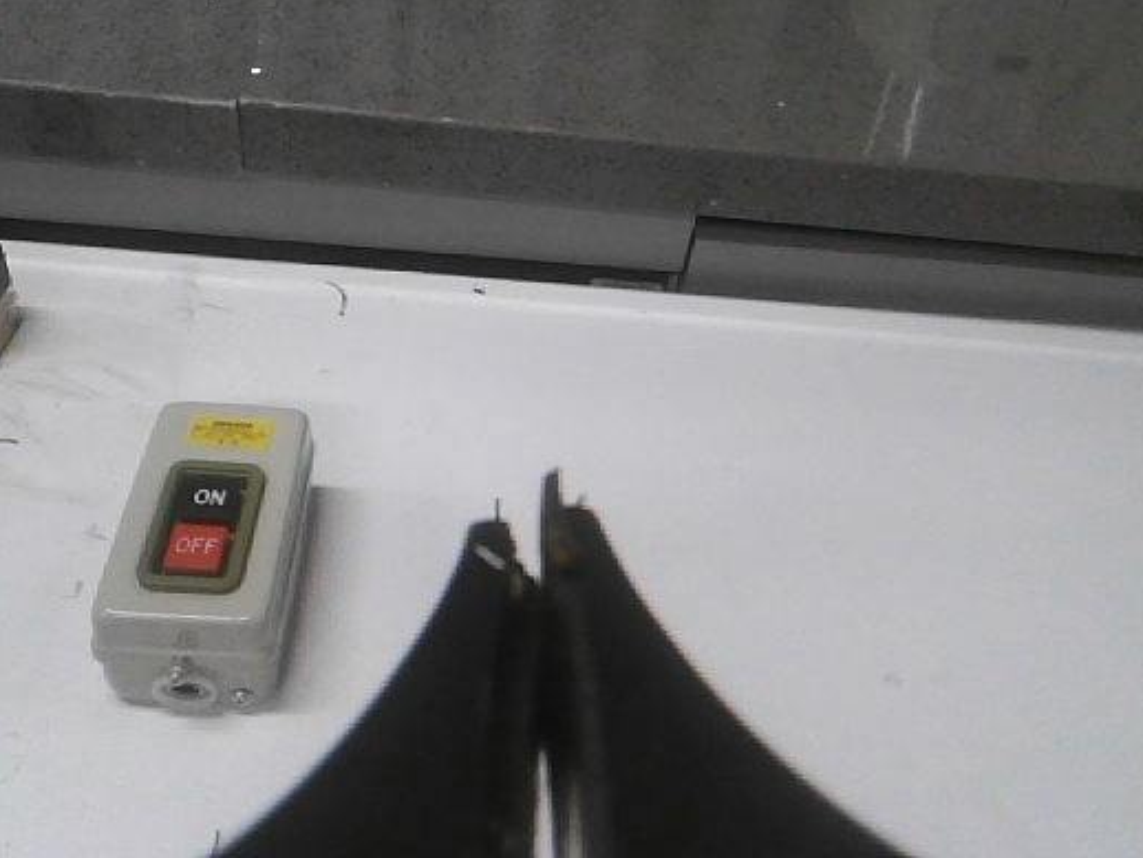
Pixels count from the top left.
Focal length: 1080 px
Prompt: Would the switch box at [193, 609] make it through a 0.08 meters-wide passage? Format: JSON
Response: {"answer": true}

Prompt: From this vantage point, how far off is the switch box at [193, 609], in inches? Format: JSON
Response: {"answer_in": 13.4}

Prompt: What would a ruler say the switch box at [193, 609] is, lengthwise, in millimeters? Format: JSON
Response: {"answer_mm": 106}

